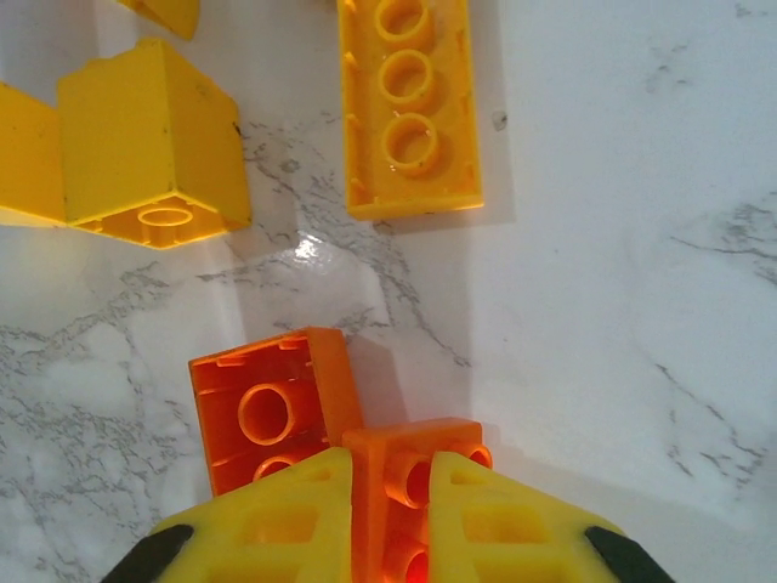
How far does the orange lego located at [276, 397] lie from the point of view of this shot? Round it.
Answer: 11cm.
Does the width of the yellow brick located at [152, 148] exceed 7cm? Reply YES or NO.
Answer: NO.
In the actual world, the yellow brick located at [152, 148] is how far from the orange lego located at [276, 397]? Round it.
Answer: 6cm.
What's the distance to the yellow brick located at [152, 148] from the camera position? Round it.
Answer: 11cm.
